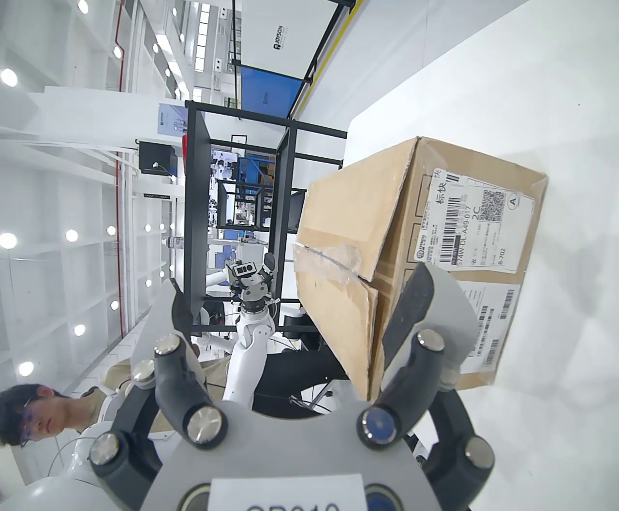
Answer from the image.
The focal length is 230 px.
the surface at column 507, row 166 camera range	19.7 centimeters.
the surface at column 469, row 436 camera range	6.3 centimeters.
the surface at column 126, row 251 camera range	484.3 centimeters.
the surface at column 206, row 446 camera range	5.3 centimeters.
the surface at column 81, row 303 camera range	428.3 centimeters.
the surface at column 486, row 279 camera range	21.9 centimeters.
